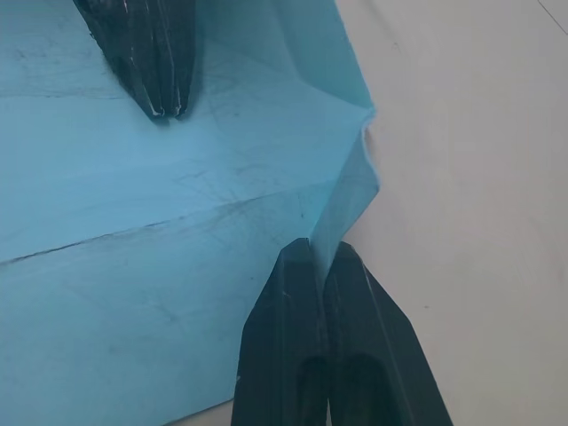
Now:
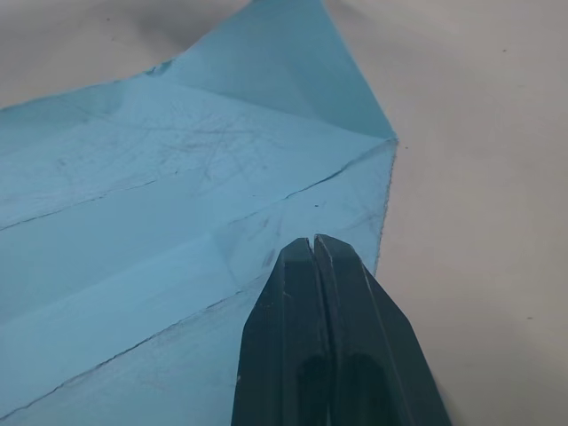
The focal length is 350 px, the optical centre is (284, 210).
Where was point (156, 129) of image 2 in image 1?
hidden
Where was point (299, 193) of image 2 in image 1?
[295, 149]
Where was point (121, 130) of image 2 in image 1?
hidden
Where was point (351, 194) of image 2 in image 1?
[342, 165]
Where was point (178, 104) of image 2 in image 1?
hidden
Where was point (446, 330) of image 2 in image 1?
hidden
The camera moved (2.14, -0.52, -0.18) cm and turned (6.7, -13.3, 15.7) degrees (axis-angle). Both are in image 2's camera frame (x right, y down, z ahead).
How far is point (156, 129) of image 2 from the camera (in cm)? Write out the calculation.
Match in image 1: hidden, so can't triangulate
Depth ≈ 13.0 cm
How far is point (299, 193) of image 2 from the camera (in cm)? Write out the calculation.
Match in image 1: (295, 149)
Lens distortion: small
Corrected for the turn = (295, 149) rotated by (-6.7, 13.3, -15.7) degrees = (365, 177)
Parallax in x = 365 − 299 = 66 px
Pixels from centre = 365 − 284 = 81 px
Depth = (focal length × move right − pixels from centre × move ahead) / parallax = (350 × 2.14 − 81 × (-0.18)) / 66 = (749 − (-14.58)) / 66 = 763.58 / 66 = 11.6 cm
